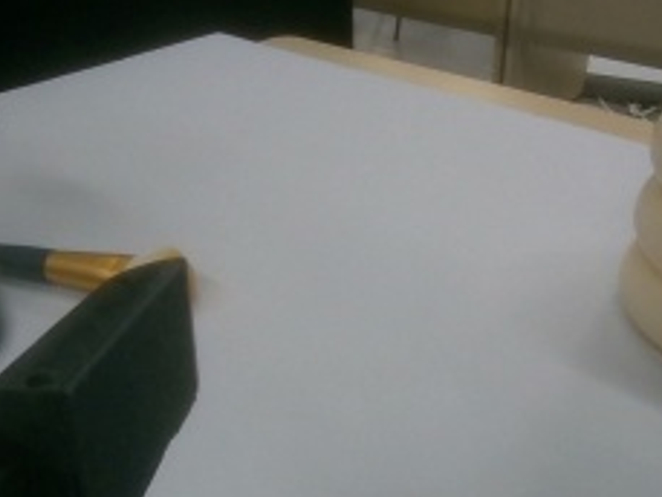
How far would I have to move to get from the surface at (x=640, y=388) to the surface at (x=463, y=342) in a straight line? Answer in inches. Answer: Straight line: 2.9 inches.
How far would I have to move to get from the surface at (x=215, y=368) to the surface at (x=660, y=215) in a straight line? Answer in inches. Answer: Straight line: 7.8 inches.
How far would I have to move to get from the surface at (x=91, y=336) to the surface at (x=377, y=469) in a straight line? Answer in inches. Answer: Straight line: 6.8 inches.
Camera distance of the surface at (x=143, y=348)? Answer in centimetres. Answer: I'd say 8.3 centimetres.
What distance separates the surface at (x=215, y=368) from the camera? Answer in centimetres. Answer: It's about 27.5 centimetres away.
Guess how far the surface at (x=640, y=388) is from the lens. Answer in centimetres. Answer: Close to 24.8 centimetres.
